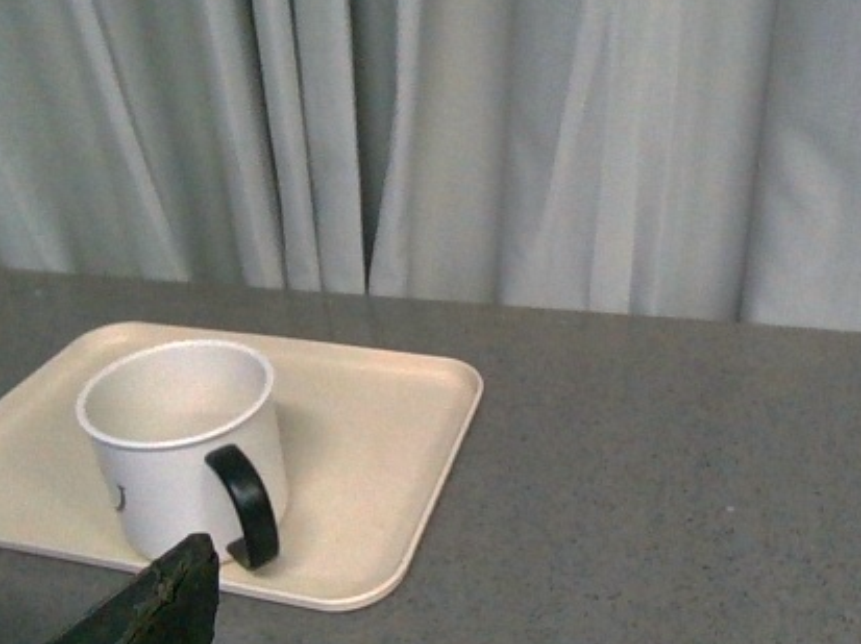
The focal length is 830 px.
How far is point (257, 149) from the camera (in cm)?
64.5
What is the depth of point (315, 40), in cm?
58.6
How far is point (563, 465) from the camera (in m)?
0.50
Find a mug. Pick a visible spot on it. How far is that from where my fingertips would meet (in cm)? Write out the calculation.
Where the fingertips would meet: at (560, 563), depth ≈ 10.0 cm
Mug: at (176, 417), depth ≈ 47.0 cm
Forward = object depth − fingertip depth = 47.0 − 10.0 = 37.0 cm
Right of the fingertips ≈ -18.9 cm
Down from the fingertips ≈ 0.1 cm
Straight-line distance = √(forward² + right² + down²) = √(37.0² + (-18.9)² + 0.1²) = 41.5 cm
